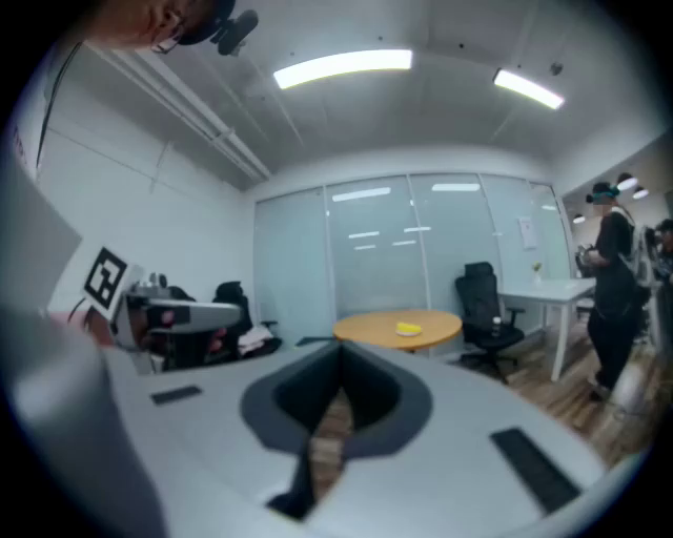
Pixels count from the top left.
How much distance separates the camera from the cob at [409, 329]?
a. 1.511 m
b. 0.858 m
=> b
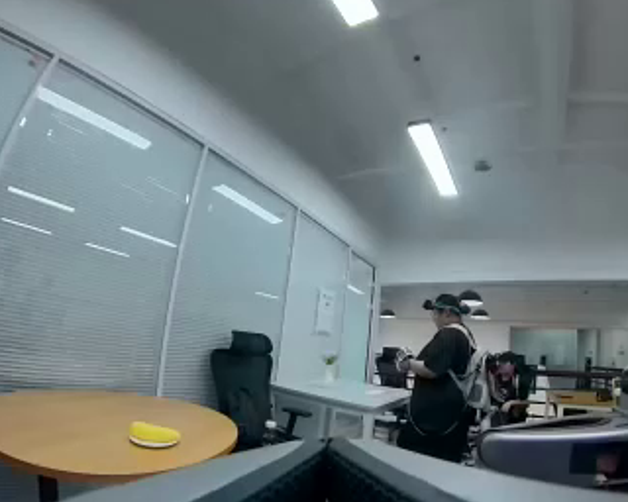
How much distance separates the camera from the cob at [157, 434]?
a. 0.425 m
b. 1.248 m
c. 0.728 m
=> c
